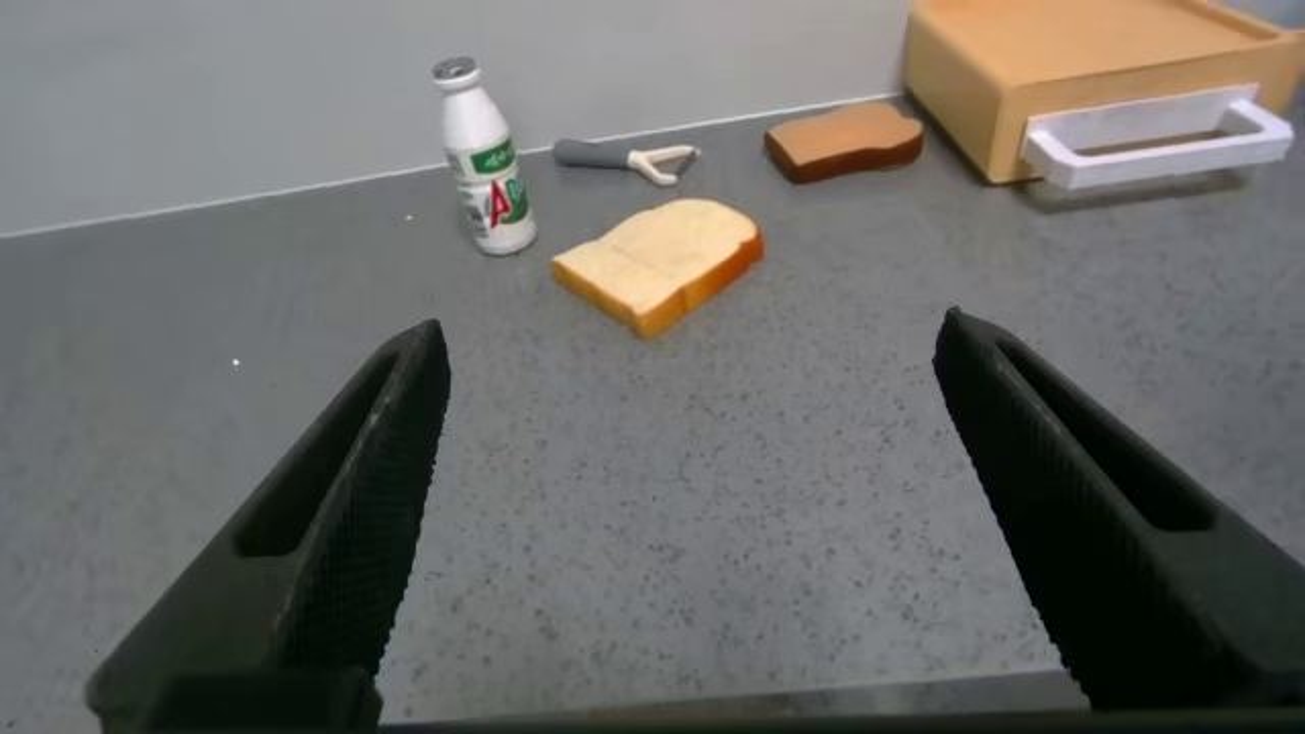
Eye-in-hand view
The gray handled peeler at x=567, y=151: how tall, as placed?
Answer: 0.6 in
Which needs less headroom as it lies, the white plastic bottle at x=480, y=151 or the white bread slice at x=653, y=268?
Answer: The white bread slice
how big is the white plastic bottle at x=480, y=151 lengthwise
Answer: 5.7 in
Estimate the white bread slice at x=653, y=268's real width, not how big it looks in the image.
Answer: 5.1 in
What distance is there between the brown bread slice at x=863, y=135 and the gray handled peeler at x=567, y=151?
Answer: 10.7 in
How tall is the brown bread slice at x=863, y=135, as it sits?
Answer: 0.9 in
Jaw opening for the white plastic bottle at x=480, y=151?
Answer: 2.0 in
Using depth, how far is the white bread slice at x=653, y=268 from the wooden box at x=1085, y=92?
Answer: 12.7 in
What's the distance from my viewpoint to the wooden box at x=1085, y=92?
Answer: 17.7 in
